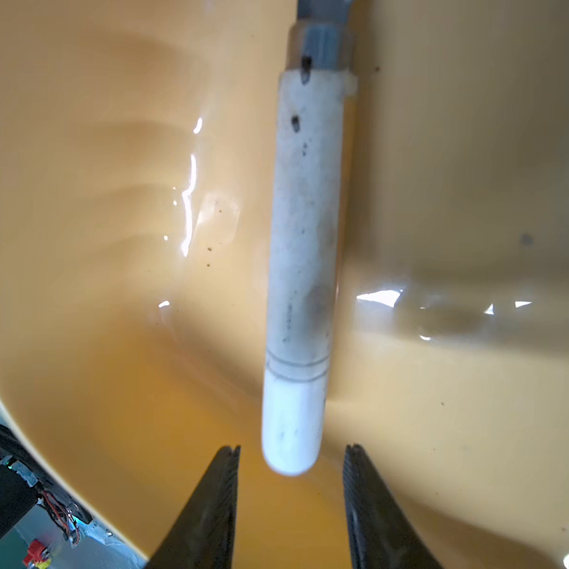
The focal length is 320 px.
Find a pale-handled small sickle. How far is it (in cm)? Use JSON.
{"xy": [301, 275], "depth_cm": 8.9}
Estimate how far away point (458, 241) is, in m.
0.09
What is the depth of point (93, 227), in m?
0.10
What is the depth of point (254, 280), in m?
0.12
